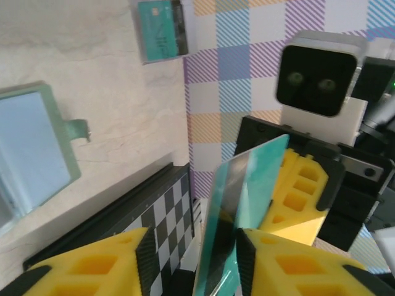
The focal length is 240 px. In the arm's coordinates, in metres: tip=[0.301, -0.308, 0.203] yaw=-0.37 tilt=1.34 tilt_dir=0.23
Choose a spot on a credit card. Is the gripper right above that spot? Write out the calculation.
Credit card: pixel (247, 203)
Spot straight below the gripper: (196, 240)
Offset right in the picture ~ 0.006 m
Offset up in the picture ~ 0.013 m
Picture right, in the arm's axes = (cos(yaw), sin(yaw)) = (cos(-0.37), sin(-0.37)) = (0.932, -0.362)
Picture up, in the arm's axes = (-sin(yaw), cos(yaw)) = (0.362, 0.932)
Move = offset right * picture right + offset up * picture up = 0.006 * (0.932, -0.362) + 0.013 * (0.362, 0.932) = (0.010, 0.010) m
Target = tip + move = (0.301, -0.308) + (0.010, 0.010) = (0.311, -0.298) m
Length of the move = sqrt(0.010**2 + 0.010**2) = 0.014 m
Lined up (within 0.02 m)? 0.014 < 0.02, so yes
